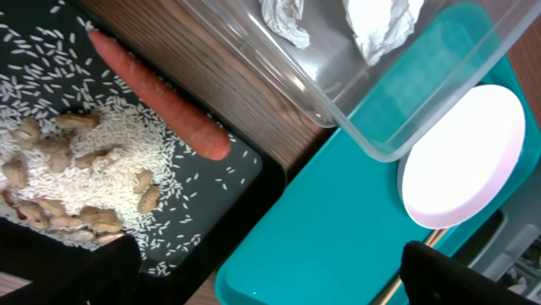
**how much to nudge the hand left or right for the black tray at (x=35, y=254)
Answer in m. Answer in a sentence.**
The side offset from the fingertips to the black tray at (x=35, y=254) works out to 0.196 m left.

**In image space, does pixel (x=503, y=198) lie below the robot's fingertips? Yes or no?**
No.

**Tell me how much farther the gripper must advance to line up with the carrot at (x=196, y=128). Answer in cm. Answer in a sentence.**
For the fingertips to be even with the carrot at (x=196, y=128), the arm must advance 12.9 cm.

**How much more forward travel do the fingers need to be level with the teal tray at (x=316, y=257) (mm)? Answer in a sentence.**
The approach-axis offset between the TCP and the teal tray at (x=316, y=257) is 176 mm.

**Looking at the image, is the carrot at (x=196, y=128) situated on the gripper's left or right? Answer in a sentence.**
With respect to the fingers, the carrot at (x=196, y=128) is located on the left.

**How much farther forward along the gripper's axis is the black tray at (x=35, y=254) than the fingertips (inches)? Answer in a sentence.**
The forward distance from the fingertips along the tool axis to the black tray at (x=35, y=254) is 3.7 in.

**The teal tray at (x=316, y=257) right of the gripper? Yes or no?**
yes

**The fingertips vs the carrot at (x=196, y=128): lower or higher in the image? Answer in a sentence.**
The fingertips are lower in the image.

